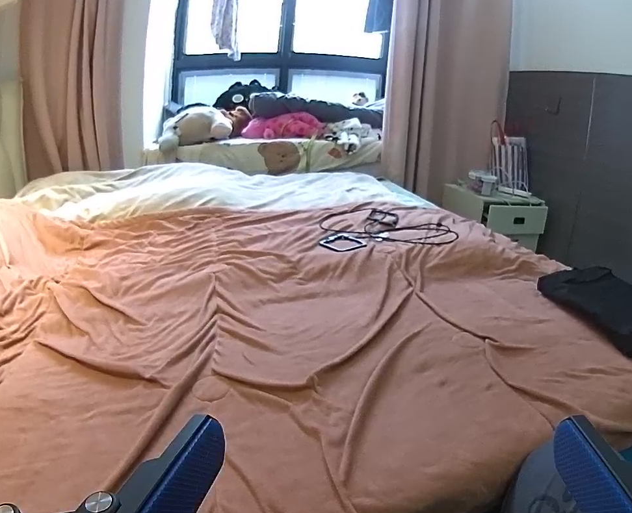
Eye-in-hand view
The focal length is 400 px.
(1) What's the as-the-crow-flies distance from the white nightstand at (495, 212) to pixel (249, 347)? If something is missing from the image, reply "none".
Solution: The straight-line distance between the white nightstand at (495, 212) and pixel (249, 347) is 1.464 m.
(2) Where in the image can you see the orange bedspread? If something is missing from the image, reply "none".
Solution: (285, 342)
